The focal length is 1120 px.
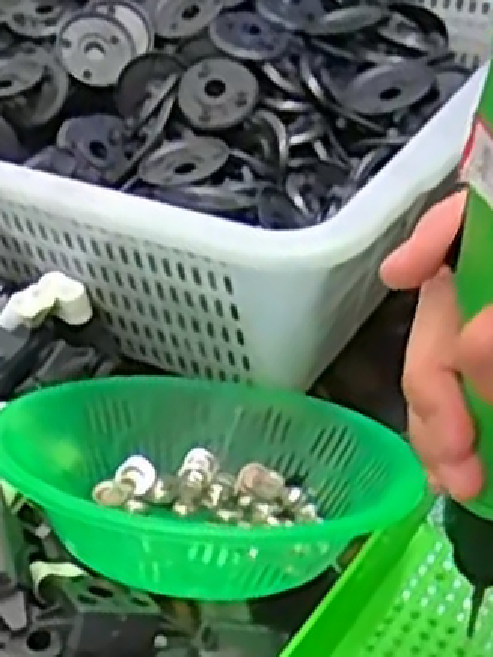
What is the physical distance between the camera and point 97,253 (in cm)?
48.7

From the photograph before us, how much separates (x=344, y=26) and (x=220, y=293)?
0.208 metres

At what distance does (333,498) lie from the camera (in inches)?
17.89

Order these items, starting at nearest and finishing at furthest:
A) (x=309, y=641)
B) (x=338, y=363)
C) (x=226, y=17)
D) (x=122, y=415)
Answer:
1. (x=309, y=641)
2. (x=122, y=415)
3. (x=338, y=363)
4. (x=226, y=17)

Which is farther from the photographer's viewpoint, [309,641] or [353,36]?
[353,36]

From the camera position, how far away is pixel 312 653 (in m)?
0.361

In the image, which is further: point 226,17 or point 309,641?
point 226,17

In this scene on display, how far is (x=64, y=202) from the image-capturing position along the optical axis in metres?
0.451

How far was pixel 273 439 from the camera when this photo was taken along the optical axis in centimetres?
48.6

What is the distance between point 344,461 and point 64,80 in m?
0.259

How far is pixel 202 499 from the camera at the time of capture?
46.3 cm

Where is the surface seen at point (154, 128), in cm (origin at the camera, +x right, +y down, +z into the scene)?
(-4.6, -9.8, 56.2)

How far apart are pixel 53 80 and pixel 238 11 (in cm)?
10.3

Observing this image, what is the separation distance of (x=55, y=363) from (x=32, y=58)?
0.196 metres

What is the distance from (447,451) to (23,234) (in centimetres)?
26.9

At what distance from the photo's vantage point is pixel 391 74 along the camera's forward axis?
57.4 centimetres

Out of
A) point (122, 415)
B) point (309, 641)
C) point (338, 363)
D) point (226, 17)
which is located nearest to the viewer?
point (309, 641)

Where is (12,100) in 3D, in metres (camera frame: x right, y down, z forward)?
(-0.120, -0.117, 0.578)

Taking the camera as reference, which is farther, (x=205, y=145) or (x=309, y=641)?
(x=205, y=145)

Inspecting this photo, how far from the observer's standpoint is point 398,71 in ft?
1.882

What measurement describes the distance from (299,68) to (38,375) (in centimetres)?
22.1

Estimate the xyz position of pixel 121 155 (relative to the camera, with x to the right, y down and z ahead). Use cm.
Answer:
(-6.4, -8.7, 57.4)

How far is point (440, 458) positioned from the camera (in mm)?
306
